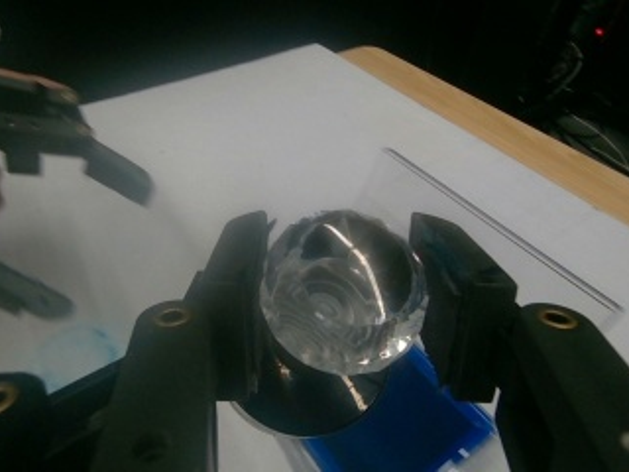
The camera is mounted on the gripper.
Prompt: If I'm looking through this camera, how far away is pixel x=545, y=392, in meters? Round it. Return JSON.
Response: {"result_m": 0.06}

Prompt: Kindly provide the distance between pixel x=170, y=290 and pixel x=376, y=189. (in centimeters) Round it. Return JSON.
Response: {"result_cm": 15}

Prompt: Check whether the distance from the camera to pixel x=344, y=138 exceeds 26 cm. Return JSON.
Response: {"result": true}

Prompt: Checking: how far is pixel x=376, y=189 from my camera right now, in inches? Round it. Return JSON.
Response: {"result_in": 10}

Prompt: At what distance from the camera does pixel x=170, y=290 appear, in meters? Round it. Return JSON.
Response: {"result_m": 0.28}

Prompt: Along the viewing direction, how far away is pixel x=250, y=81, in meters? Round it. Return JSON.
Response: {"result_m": 0.50}

